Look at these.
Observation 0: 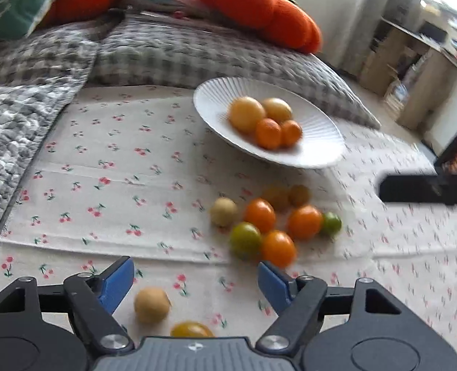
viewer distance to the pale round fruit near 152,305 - 17 cm.
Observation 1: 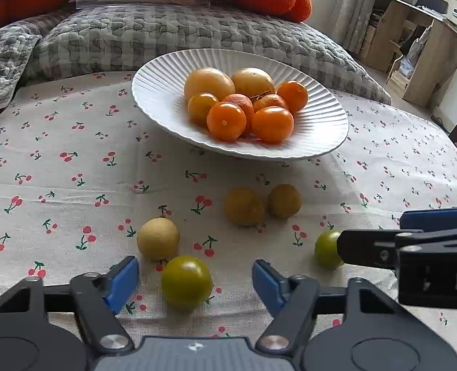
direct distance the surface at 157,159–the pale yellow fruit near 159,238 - 9 cm.
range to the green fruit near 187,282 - 14 cm.
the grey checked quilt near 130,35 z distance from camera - 30 cm.
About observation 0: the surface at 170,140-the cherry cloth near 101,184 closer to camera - The cherry cloth near 101,184.
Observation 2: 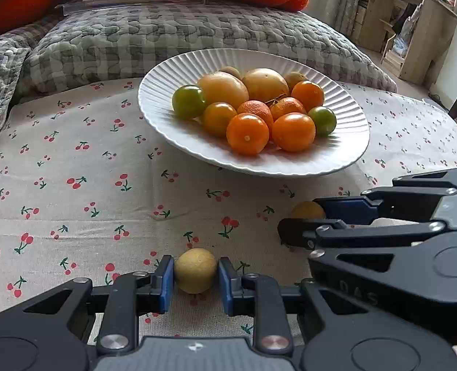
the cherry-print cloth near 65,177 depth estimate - 20 cm.
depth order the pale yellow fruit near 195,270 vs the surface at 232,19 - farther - The surface at 232,19.
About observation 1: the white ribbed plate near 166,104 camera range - 24 cm.
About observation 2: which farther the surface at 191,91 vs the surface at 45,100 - The surface at 45,100.
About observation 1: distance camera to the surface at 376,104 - 41 cm.
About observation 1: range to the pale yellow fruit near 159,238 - 15 cm.
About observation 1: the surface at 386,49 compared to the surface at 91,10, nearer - The surface at 91,10.
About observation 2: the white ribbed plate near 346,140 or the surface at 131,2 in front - The white ribbed plate near 346,140.
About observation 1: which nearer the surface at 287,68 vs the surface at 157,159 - The surface at 157,159.
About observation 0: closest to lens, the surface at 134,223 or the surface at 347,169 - The surface at 134,223.
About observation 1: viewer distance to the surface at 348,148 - 30 cm.
